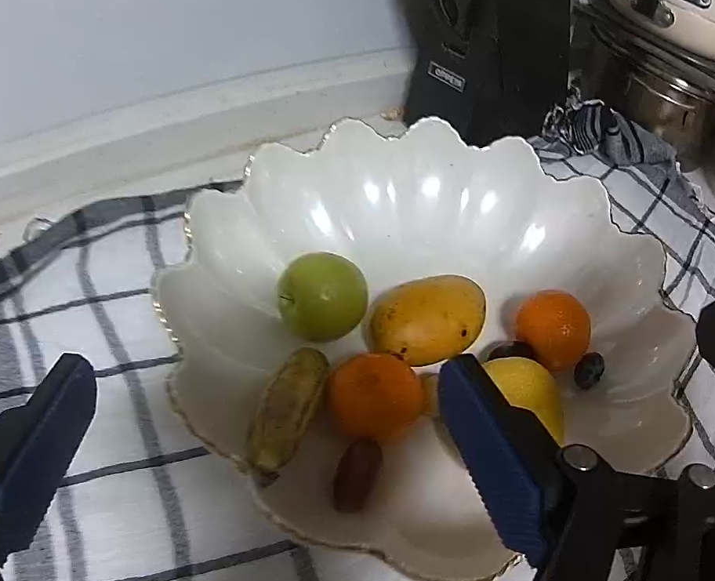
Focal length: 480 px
Distance from the black knife block at (x=488, y=10) to the banana at (x=288, y=408)? approx. 315mm
Which is further into the scene, the black knife block at (x=488, y=10) or the brown date at (x=357, y=474)? the black knife block
Say which is more distant from the camera: the white scalloped bowl at (x=430, y=198) or the banana at (x=288, y=408). the white scalloped bowl
What is the distance between the spot at (x=567, y=424) and the white scalloped bowl at (x=430, y=198), measured point to point? approx. 176mm
Camera-to-green apple at (x=321, y=296) range? approx. 245mm
Determine whether the mango at (x=426, y=320) is positioned at a distance of less than 150mm from the camera. no
Checking: how far is the spot at (x=574, y=121) from my camera right now? approx. 436mm
How far do you reckon the green apple at (x=321, y=296) is from the mango at (x=426, y=320)? approx. 55mm
